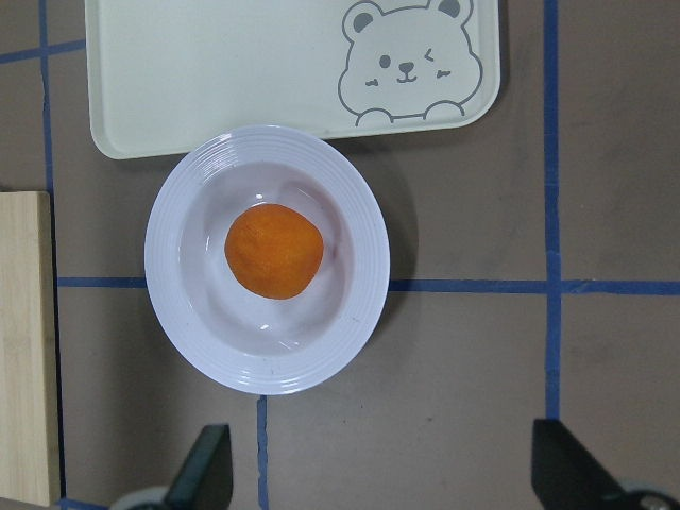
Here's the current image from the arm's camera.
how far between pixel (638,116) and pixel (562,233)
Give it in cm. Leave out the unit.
9.7
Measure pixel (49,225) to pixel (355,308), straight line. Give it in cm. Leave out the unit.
34.5
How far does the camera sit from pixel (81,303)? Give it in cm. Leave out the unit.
50.3
